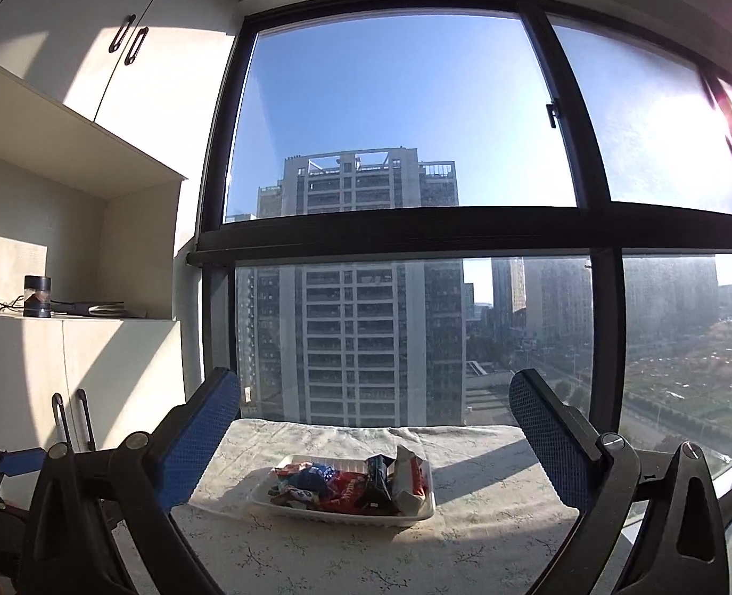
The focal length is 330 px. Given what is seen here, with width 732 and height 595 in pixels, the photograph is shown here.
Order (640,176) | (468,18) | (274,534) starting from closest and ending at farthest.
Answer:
1. (274,534)
2. (640,176)
3. (468,18)

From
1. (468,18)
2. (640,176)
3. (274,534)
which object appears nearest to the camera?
(274,534)

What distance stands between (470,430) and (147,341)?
0.852 meters

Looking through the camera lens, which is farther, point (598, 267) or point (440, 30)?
point (440, 30)

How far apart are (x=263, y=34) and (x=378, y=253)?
1.086 metres

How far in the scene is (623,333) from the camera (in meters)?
0.687

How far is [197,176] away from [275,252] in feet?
1.216

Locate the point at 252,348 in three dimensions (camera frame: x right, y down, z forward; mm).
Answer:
(-349, 159, 963)

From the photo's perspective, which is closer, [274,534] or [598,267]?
[274,534]

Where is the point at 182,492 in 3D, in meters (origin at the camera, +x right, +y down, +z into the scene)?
(-0.049, 0.053, 0.066)

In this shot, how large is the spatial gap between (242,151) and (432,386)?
0.956m

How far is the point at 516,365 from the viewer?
83.4 centimetres

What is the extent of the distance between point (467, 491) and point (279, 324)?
68.4 cm

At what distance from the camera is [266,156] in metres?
0.973

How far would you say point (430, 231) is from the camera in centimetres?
80.8

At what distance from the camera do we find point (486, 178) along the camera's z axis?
33.70 inches

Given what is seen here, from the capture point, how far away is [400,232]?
0.819m

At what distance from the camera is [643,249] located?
719 millimetres

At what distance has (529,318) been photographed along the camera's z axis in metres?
0.833

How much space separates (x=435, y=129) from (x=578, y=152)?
45.0cm

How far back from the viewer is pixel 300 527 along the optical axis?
0.402 meters

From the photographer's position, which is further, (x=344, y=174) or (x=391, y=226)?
(x=344, y=174)

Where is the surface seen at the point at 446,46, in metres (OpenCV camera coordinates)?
(0.278, -0.864, 0.874)
